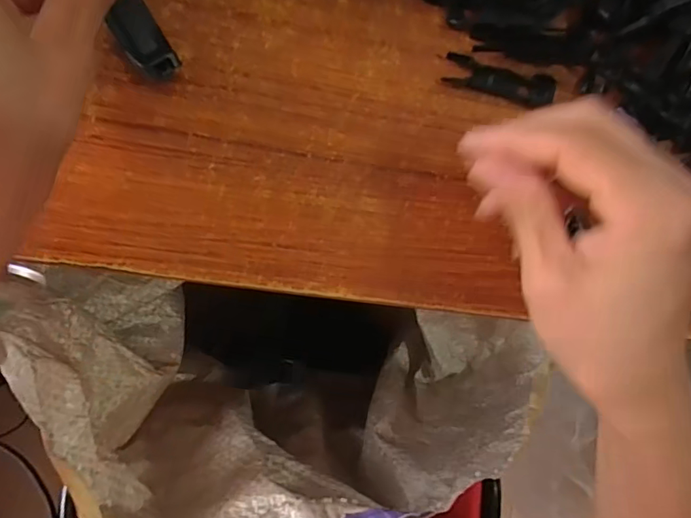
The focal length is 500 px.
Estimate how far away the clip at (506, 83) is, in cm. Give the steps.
Opposite edges: (445, 57), (557, 84)
Physical span ~ 5.6 cm
Span in pixels = sqrt((557 - 445)**2 + (84 - 57)**2) = 115 px
Distance from the camera = focal length * physical span / span in pixels = 500 * 5.6 / 115 = 24.3 cm
